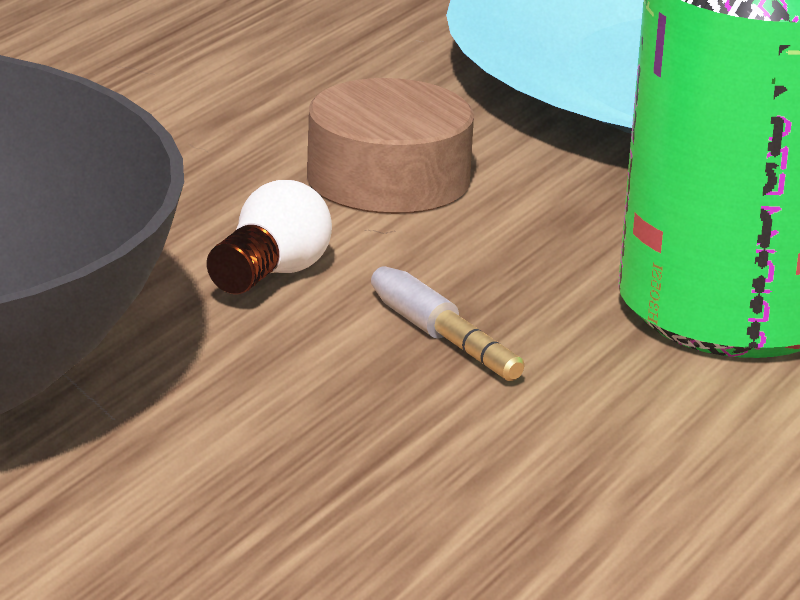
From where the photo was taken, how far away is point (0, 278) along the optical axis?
2.239 ft

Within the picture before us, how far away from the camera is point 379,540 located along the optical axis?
1.971 feet

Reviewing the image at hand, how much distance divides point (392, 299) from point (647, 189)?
6.9 centimetres

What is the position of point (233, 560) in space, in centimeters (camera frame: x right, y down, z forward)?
(-3.5, 5.5, 59.1)

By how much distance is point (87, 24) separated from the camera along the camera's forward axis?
2.828ft

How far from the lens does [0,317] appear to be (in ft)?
1.894

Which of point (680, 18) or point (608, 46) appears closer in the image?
point (680, 18)

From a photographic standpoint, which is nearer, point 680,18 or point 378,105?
point 680,18

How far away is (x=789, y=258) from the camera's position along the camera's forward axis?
2.185 feet

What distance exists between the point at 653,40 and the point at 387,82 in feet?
0.428

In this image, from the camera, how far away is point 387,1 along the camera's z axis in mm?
891

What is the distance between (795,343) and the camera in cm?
67.8

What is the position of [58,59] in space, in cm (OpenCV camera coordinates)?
(-10.2, -7.2, 83.6)

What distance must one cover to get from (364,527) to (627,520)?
58mm

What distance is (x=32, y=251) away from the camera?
682mm

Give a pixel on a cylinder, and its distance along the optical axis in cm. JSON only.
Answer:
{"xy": [389, 145], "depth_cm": 73.9}

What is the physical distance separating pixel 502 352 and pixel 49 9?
26.8 centimetres

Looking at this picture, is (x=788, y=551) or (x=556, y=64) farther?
(x=556, y=64)
